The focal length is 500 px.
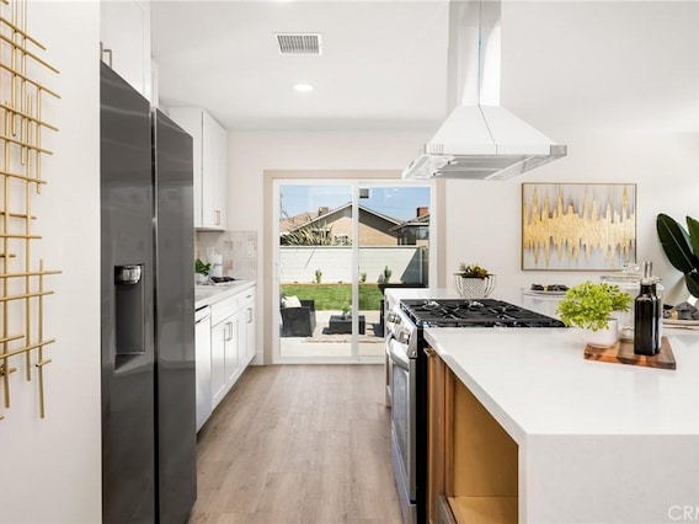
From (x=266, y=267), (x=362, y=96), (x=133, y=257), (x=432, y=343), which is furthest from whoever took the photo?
(x=266, y=267)

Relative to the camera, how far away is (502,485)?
1588 millimetres

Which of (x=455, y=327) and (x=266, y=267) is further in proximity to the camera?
(x=266, y=267)

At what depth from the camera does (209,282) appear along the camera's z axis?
4.65 m

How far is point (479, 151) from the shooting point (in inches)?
87.8

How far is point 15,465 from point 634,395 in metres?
1.30

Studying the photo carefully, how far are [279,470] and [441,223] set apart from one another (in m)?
3.28

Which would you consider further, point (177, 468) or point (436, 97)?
point (436, 97)

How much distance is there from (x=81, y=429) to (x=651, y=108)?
4.95m

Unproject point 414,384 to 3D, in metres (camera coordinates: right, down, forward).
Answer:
(0.26, 0.50, 2.03)

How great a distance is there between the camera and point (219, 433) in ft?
10.8

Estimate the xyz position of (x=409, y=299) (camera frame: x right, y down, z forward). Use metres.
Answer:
(0.36, 0.23, 3.04)

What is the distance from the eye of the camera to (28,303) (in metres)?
1.05

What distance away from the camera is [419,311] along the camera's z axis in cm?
240

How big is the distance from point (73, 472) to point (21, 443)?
0.25 metres

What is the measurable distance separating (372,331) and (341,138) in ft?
6.84

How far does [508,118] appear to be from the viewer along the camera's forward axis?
2.42 metres

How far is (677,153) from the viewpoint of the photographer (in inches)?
207

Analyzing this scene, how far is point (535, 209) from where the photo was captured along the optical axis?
5.28 m

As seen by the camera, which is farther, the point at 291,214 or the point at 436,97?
the point at 291,214

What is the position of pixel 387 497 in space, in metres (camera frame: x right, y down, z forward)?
(0.18, 1.16, 2.44)

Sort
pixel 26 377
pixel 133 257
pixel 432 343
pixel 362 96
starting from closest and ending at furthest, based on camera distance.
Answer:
pixel 26 377
pixel 133 257
pixel 432 343
pixel 362 96

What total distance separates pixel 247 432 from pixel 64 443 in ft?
7.27
